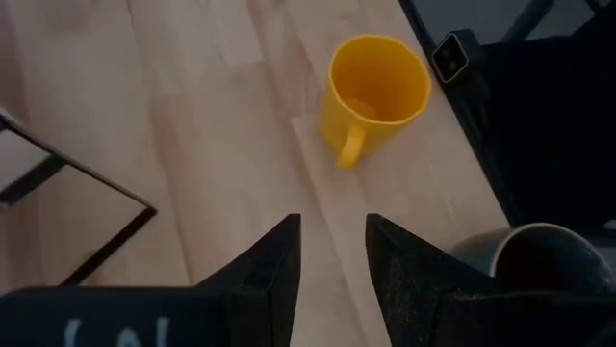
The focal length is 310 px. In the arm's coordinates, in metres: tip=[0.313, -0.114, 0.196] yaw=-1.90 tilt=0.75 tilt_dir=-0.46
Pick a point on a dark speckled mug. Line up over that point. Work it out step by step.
Dark speckled mug: at (535, 255)
Going straight down, the gripper lands at: (297, 276)
Error right in the image ~ 0.195 m
Error up in the image ~ 0.013 m
Image right, in the arm's axes = (cos(yaw), sin(yaw)) = (cos(-1.90), sin(-1.90)) = (-0.323, -0.946)
Image up, in the arm's axes = (-sin(yaw), cos(yaw)) = (0.946, -0.323)
Move = error right * image right + error up * image up = 0.195 * (-0.323, -0.946) + 0.013 * (0.946, -0.323) = (-0.051, -0.189) m
Goal = tip + move = (0.313, -0.114) + (-0.051, -0.189) = (0.262, -0.303) m
Distance to move = sqrt((-0.051)**2 + (-0.189)**2) = 0.196 m
Lined up before moving (within 0.02 m)? 0.196 >= 0.02, so no
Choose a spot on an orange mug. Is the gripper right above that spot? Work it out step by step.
Orange mug: at (379, 83)
Going straight down, the gripper lands at: (297, 276)
Error right in the image ~ 0.075 m
Error up in the image ~ 0.182 m
Image right, in the arm's axes = (cos(yaw), sin(yaw)) = (cos(-1.90), sin(-1.90)) = (-0.323, -0.946)
Image up, in the arm's axes = (-sin(yaw), cos(yaw)) = (0.946, -0.323)
Move = error right * image right + error up * image up = 0.075 * (-0.323, -0.946) + 0.182 * (0.946, -0.323) = (0.148, -0.130) m
Goal = tip + move = (0.313, -0.114) + (0.148, -0.130) = (0.461, -0.244) m
Distance to move = sqrt(0.148**2 + (-0.130)**2) = 0.197 m
Lined up (within 0.02 m)? 0.197 >= 0.02, so no
